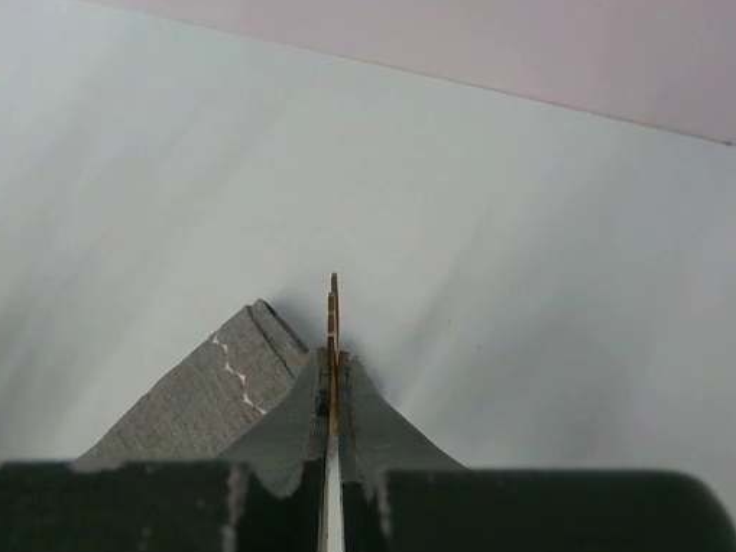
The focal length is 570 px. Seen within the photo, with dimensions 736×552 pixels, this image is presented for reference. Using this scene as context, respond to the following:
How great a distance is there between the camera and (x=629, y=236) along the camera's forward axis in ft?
0.949

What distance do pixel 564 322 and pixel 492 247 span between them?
0.056 metres

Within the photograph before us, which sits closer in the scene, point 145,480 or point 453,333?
point 145,480

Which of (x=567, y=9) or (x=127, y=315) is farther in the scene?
(x=127, y=315)

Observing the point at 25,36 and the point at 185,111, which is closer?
the point at 185,111

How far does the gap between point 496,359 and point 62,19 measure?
0.533 meters

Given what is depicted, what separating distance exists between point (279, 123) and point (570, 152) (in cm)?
19.3

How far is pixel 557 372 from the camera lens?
0.888ft

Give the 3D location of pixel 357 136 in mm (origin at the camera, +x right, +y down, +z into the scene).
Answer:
(-8, -90, 373)

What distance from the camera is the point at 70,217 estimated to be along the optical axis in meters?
0.411

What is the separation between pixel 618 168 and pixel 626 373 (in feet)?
0.364

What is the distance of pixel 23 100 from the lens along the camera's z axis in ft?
1.647

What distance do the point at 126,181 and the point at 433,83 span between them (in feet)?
0.753

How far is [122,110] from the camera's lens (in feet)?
1.487

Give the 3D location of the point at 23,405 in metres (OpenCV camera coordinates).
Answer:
(-0.219, 0.082, 0.345)

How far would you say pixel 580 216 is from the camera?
0.990 ft

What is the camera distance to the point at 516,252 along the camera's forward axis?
0.996ft

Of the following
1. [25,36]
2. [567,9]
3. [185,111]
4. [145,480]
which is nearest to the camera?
[145,480]

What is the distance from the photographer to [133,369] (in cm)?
33.5

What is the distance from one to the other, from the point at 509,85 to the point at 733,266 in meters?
0.147

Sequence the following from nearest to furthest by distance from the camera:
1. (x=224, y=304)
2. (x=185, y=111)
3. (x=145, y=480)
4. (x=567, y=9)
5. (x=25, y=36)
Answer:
(x=145, y=480)
(x=567, y=9)
(x=224, y=304)
(x=185, y=111)
(x=25, y=36)

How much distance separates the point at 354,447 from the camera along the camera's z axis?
0.085m

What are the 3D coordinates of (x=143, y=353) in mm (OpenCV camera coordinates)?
(-137, 47, 337)
